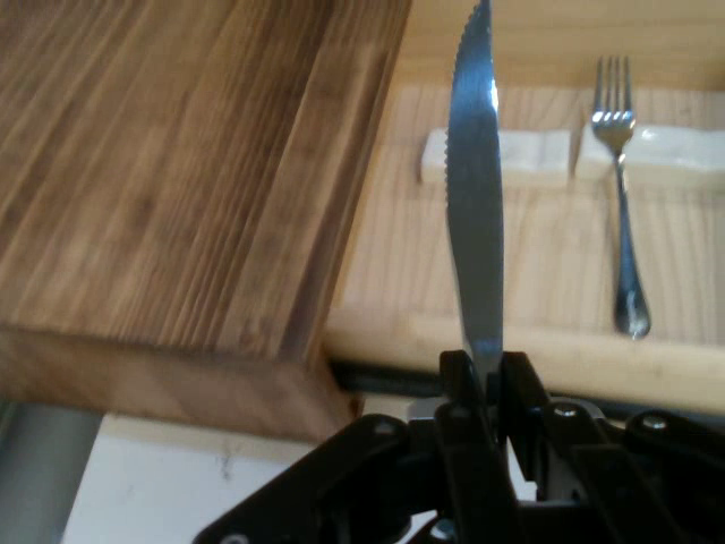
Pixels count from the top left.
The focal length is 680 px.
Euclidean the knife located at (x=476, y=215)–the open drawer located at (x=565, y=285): 31.8 centimeters
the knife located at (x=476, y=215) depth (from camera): 16.8 centimeters
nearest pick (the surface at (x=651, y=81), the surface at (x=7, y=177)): The surface at (x=7, y=177)
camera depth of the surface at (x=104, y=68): 49.2 centimeters
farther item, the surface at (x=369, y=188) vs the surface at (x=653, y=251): The surface at (x=369, y=188)
